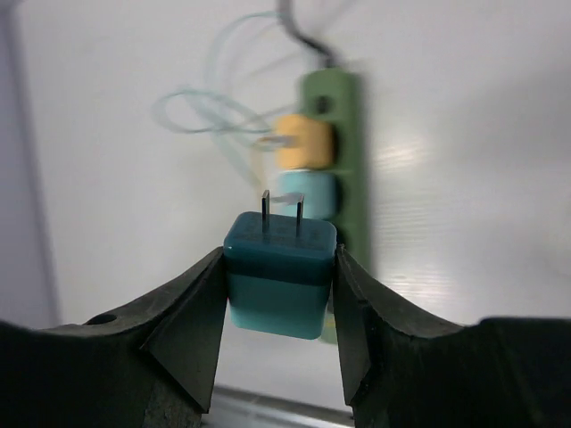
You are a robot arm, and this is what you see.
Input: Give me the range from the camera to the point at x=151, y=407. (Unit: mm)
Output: 72 millimetres.
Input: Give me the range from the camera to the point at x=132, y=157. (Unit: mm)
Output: 509 millimetres.
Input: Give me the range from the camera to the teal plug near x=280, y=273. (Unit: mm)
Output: 126 millimetres.
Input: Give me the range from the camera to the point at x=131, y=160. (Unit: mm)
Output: 510 millimetres.
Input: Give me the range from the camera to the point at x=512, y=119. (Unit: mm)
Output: 254 millimetres.
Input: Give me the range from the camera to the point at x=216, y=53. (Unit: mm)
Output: 402 millimetres.
